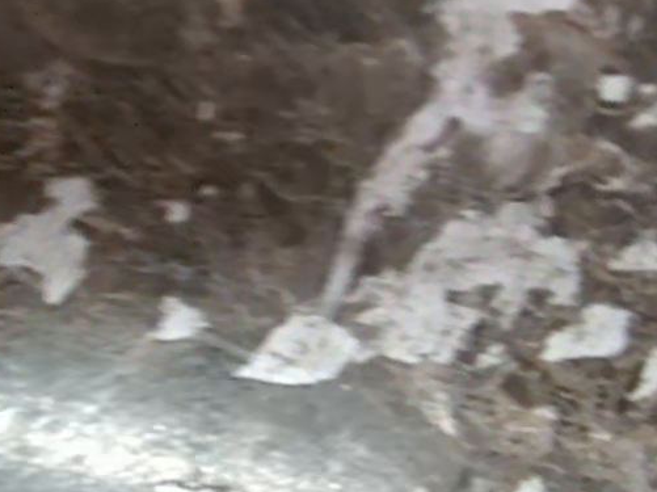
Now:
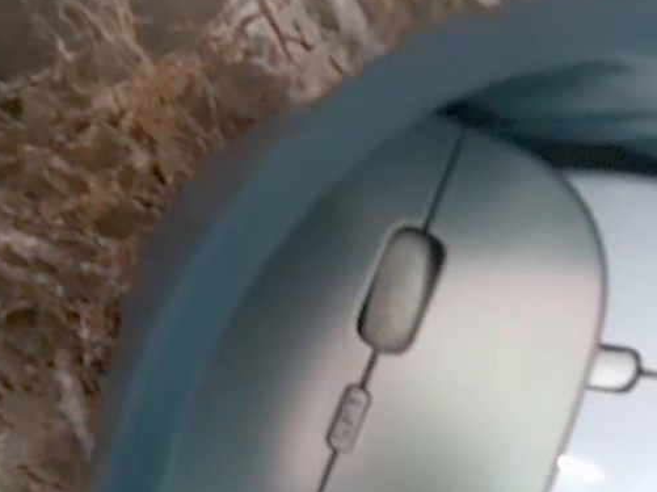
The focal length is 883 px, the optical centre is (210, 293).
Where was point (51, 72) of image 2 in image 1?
out of view
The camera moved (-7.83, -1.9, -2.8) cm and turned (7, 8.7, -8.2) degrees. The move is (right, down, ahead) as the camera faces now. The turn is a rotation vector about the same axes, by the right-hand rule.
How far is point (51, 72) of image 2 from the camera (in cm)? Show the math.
Match in image 1: out of view, so can't triangulate
Depth by eye ≈ 13.3 cm
